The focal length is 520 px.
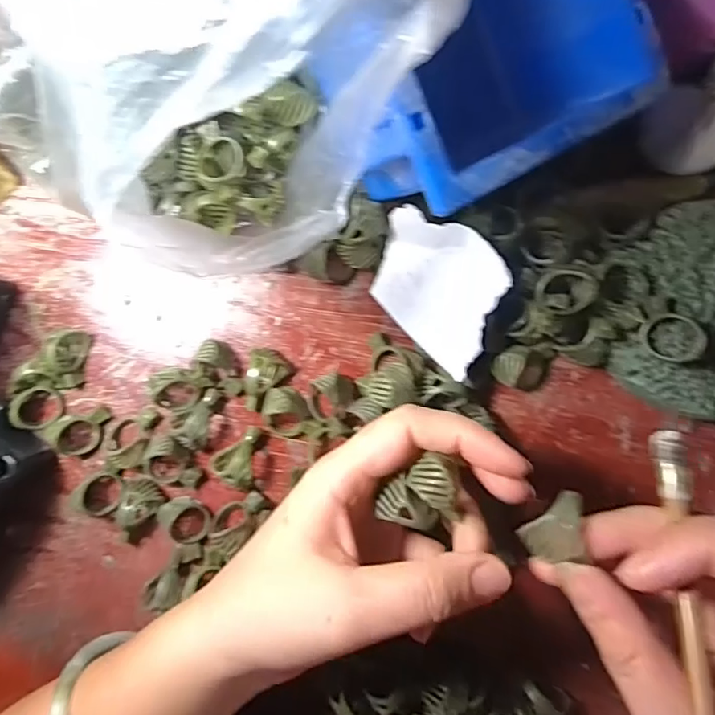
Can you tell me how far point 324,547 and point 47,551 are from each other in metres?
0.181

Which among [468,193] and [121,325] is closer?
[468,193]

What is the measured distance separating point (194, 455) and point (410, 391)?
12.2 centimetres

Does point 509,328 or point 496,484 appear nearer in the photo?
point 496,484

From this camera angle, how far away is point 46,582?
28.8cm

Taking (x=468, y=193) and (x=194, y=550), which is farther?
(x=194, y=550)

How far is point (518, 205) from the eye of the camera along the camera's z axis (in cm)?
26.7

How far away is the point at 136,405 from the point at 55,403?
0.047 m

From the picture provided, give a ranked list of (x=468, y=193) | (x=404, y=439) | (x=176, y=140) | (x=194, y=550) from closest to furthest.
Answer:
(x=468, y=193) < (x=404, y=439) < (x=176, y=140) < (x=194, y=550)

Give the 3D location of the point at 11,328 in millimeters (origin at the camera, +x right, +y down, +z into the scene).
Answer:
(-201, -17, 285)

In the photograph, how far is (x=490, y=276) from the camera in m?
0.247

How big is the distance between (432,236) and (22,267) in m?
0.236

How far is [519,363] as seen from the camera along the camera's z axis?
0.265 m

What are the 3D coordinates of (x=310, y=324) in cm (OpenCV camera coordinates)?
(-2.7, -1.9, 28.6)

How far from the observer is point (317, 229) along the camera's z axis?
7.78 inches

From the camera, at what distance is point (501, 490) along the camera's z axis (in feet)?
0.751

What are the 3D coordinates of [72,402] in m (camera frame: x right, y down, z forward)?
(-0.163, 0.025, 0.287)

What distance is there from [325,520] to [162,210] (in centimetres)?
17.3

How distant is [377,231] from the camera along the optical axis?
0.830 feet

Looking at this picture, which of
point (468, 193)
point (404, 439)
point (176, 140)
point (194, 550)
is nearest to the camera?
point (468, 193)

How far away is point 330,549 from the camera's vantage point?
0.683 feet

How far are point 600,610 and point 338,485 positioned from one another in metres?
0.099

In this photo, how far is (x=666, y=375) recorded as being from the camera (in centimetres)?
26.7
